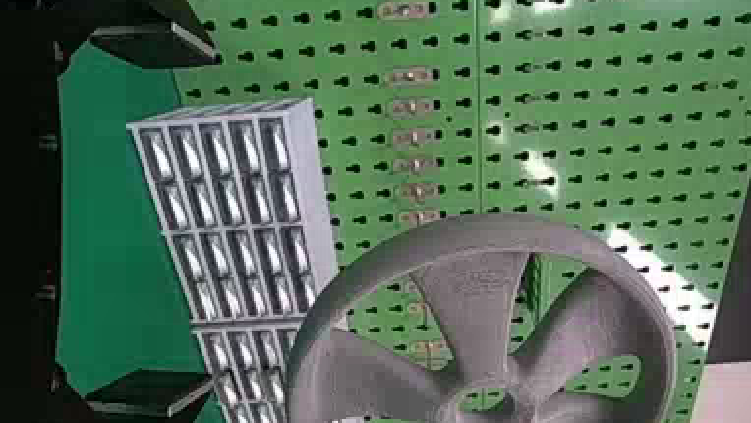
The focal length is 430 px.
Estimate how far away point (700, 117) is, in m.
0.724
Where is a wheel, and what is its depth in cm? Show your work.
Location: (374, 378)
Edge pixels: (299, 332), (673, 332)
Size in pixels = 673 - 299 = 374 px
Real size ≈ 26.5 cm
Distance = focal length * real size / size in pixels = 430 * 26.5 / 374 = 30.5 cm
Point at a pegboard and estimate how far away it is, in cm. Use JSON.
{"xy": [598, 87], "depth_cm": 70.0}
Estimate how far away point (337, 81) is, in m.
0.709
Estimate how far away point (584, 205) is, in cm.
78.1
